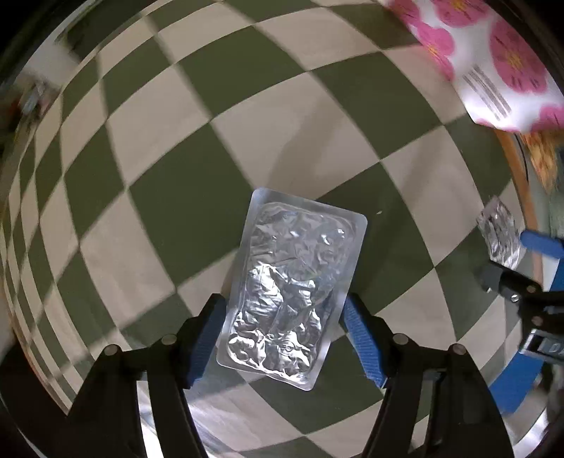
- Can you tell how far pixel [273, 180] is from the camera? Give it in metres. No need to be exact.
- 0.11m
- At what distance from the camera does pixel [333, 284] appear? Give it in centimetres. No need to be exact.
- 10cm
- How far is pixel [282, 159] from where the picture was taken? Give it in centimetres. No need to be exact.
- 11cm
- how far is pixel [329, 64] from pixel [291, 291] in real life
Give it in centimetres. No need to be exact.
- 14cm
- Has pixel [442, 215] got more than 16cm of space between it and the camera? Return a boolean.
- False
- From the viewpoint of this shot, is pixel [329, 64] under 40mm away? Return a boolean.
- False
